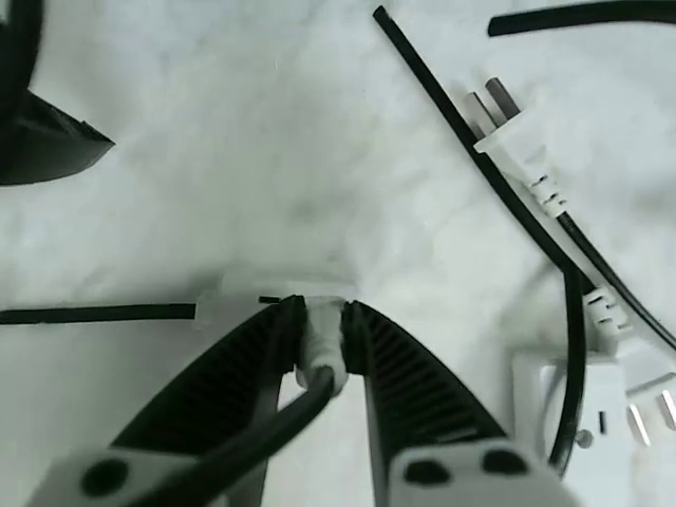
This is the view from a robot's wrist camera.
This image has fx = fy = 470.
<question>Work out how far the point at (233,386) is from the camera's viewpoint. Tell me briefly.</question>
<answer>10.0 cm or so.</answer>
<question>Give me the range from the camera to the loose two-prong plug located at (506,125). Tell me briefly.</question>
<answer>Looks like 16.3 cm.</answer>
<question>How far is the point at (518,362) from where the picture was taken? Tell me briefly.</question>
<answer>The camera is 16.6 cm from the point at (518,362).</answer>
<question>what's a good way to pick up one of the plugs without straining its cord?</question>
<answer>grip the plug body, not the cord</answer>
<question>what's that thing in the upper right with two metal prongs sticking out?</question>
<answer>it's a white two-prong power plug on a black cord.</answer>
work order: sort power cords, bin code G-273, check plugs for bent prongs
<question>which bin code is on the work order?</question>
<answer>G-273</answer>
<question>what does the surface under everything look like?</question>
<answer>pale, whitish and faintly mottled</answer>
